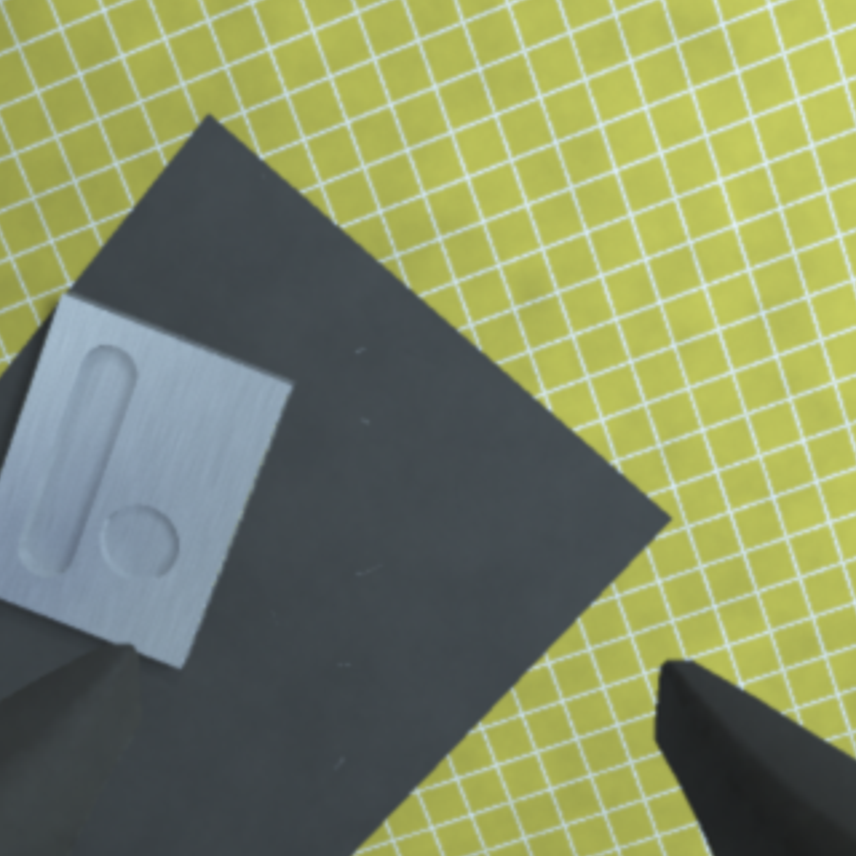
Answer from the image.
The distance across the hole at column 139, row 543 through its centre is 4.7 cm.
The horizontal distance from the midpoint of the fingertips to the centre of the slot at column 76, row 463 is 19.2 cm.
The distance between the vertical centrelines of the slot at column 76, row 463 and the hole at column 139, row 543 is 5.9 cm.
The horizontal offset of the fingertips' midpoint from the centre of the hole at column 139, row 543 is 17.6 cm.
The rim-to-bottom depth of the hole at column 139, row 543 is 0.8 cm.
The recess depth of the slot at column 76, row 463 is 1.2 cm.
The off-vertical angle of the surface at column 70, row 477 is 90 degrees.
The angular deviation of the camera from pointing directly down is 10 degrees.
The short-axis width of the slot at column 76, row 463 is 3.3 cm.
